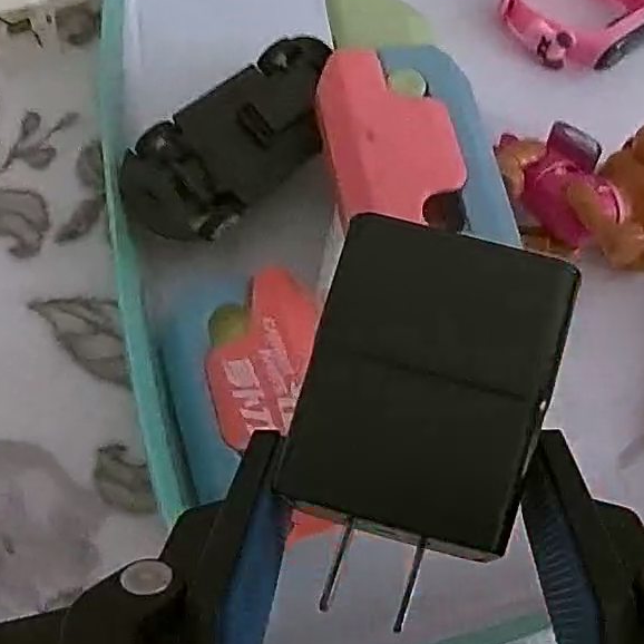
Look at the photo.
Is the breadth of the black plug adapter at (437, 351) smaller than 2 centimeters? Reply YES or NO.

NO

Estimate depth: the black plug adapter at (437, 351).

roughly 10.8 centimeters

